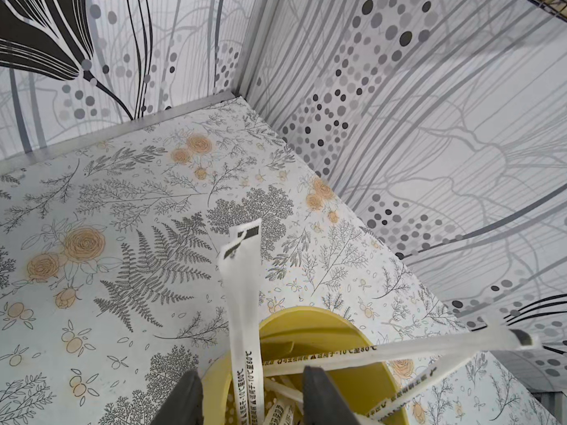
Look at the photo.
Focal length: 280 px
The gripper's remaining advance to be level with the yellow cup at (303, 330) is 8 cm.
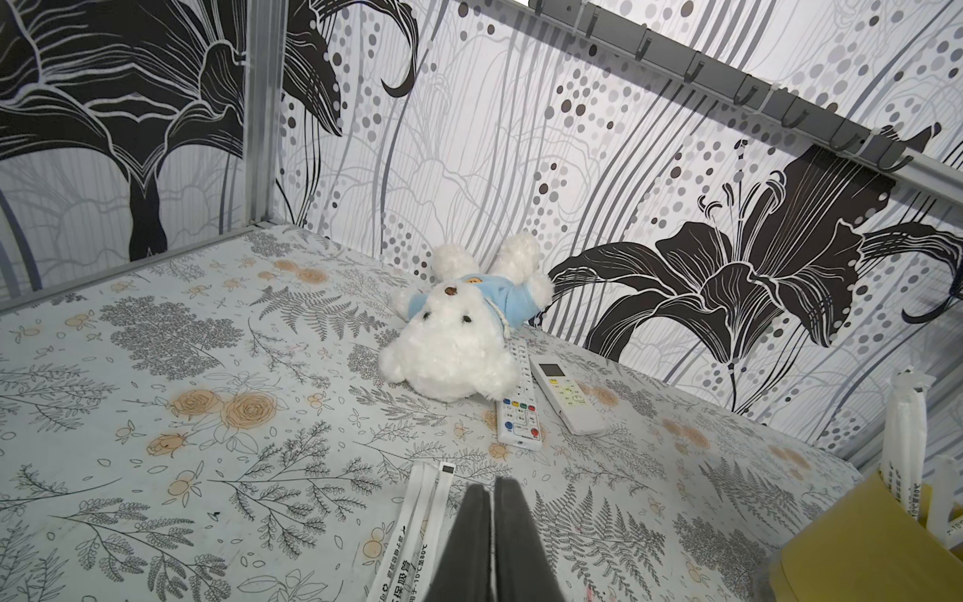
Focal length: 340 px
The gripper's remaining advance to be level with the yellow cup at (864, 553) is 8 cm.
